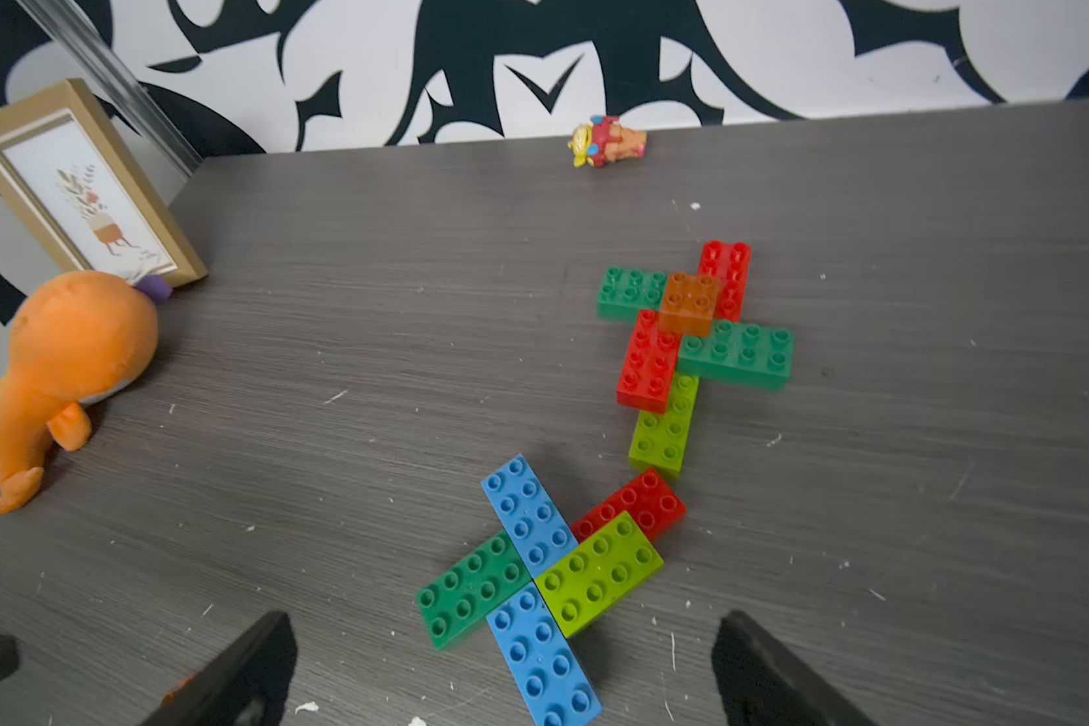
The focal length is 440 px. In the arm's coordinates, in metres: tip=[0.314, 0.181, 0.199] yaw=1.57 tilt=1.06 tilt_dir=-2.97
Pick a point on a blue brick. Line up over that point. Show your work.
Blue brick: at (554, 686)
Spot straight below the gripper: (609, 664)
Gap right in the picture ~ -0.024 m
Gap up in the picture ~ -0.010 m
Picture right, in the arm's axes = (cos(yaw), sin(yaw)) = (cos(1.57), sin(1.57)) = (0.001, 1.000)
Picture up, in the arm's axes = (-sin(yaw), cos(yaw)) = (-1.000, 0.001)
Move = gap right * picture right + gap up * picture up = -0.024 * (0.001, 1.000) + (-0.010) * (-1.000, 0.001) = (0.010, -0.024) m
New position = tip + move = (0.314, 0.181) + (0.010, -0.024) = (0.324, 0.157) m
Length of the move = sqrt(0.010**2 + (-0.024)**2) = 0.026 m
Already lined up (within 0.02 m)? 0.026 >= 0.02, so no
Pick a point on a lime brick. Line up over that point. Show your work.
Lime brick: at (615, 559)
Spot straight below the gripper: (609, 664)
Gap right in the picture ~ 0.012 m
Gap up in the picture ~ 0.044 m
Picture right, in the arm's axes = (cos(yaw), sin(yaw)) = (cos(1.57), sin(1.57)) = (0.001, 1.000)
Picture up, in the arm's axes = (-sin(yaw), cos(yaw)) = (-1.000, 0.001)
Move = gap right * picture right + gap up * picture up = 0.012 * (0.001, 1.000) + 0.044 * (-1.000, 0.001) = (-0.044, 0.012) m
New position = tip + move = (0.314, 0.181) + (-0.044, 0.012) = (0.270, 0.193) m
Length of the move = sqrt((-0.044)**2 + 0.012**2) = 0.046 m
Already lined up (within 0.02 m)? 0.046 >= 0.02, so no
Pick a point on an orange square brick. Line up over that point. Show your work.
Orange square brick: at (689, 303)
Spot straight below the gripper: (609, 664)
Gap right in the picture ~ 0.077 m
Gap up in the picture ~ 0.183 m
Picture right, in the arm's axes = (cos(yaw), sin(yaw)) = (cos(1.57), sin(1.57)) = (0.001, 1.000)
Picture up, in the arm's axes = (-sin(yaw), cos(yaw)) = (-1.000, 0.001)
Move = gap right * picture right + gap up * picture up = 0.077 * (0.001, 1.000) + 0.183 * (-1.000, 0.001) = (-0.183, 0.077) m
New position = tip + move = (0.314, 0.181) + (-0.183, 0.077) = (0.131, 0.258) m
Length of the move = sqrt((-0.183)**2 + 0.077**2) = 0.199 m
Already lined up (within 0.02 m)? 0.199 >= 0.02, so no
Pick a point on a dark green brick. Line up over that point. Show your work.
Dark green brick: at (745, 352)
Spot straight below the gripper: (609, 664)
Gap right in the picture ~ 0.105 m
Gap up in the picture ~ 0.155 m
Picture right, in the arm's axes = (cos(yaw), sin(yaw)) = (cos(1.57), sin(1.57)) = (0.001, 1.000)
Picture up, in the arm's axes = (-sin(yaw), cos(yaw)) = (-1.000, 0.001)
Move = gap right * picture right + gap up * picture up = 0.105 * (0.001, 1.000) + 0.155 * (-1.000, 0.001) = (-0.155, 0.105) m
New position = tip + move = (0.314, 0.181) + (-0.155, 0.105) = (0.159, 0.286) m
Length of the move = sqrt((-0.155)**2 + 0.105**2) = 0.187 m
Already lined up (within 0.02 m)? 0.187 >= 0.02, so no
